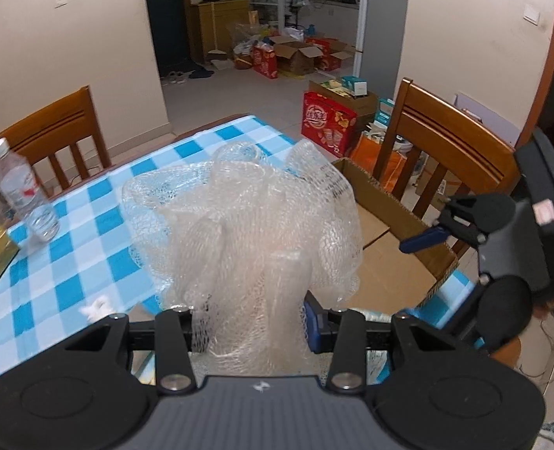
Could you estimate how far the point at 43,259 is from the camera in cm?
39.5

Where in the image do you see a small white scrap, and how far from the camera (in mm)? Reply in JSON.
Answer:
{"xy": [94, 309], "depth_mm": 321}

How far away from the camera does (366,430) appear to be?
43 mm

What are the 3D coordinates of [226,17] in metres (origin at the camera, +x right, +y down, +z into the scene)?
(-0.582, -2.523, 2.835)

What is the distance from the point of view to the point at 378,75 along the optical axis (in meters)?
1.833

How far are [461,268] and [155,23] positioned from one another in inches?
153.09

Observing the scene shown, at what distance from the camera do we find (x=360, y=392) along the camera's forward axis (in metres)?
0.056

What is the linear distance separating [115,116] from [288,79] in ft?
6.030

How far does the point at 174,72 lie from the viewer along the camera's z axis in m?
2.911

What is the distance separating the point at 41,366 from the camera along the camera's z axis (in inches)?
1.88

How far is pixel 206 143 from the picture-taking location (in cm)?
61.7

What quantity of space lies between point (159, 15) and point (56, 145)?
3.176 meters

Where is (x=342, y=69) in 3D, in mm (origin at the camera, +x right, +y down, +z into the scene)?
(797, -1840, 3051)

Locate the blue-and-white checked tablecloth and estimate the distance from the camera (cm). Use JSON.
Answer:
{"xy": [81, 238], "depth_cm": 43.2}

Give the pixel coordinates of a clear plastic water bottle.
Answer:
[22,191]

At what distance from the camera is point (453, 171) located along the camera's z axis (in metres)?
0.600

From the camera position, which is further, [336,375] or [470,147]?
[470,147]

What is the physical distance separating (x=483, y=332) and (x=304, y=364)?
4.76 inches

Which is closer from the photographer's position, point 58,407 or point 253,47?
point 58,407

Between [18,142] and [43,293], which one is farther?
[18,142]
